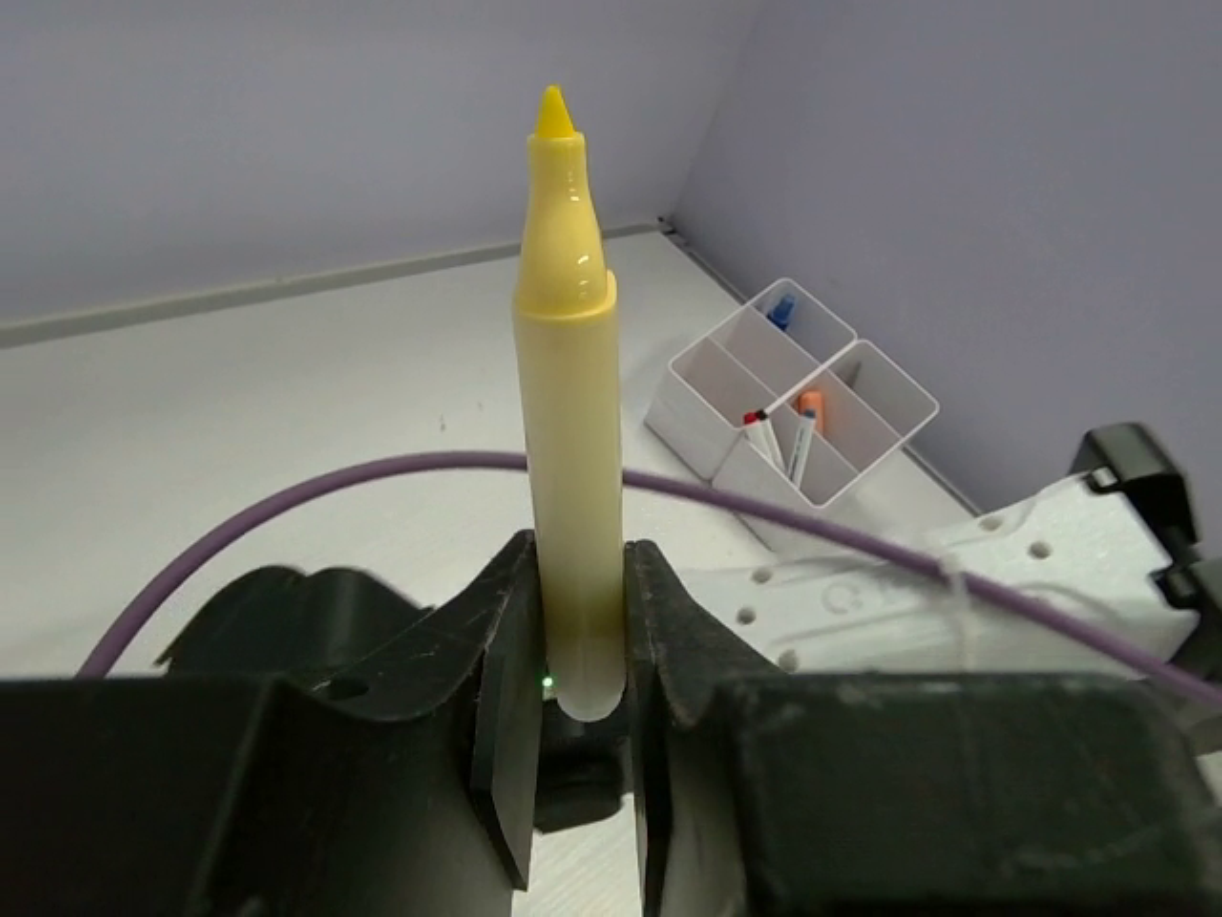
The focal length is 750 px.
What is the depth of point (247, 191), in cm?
61.2
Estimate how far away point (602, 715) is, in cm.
14.5
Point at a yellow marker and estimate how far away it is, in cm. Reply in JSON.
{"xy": [566, 325], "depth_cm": 10.0}
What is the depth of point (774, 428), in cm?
66.3
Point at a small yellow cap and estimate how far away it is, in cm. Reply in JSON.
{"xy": [554, 125], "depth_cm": 9.3}
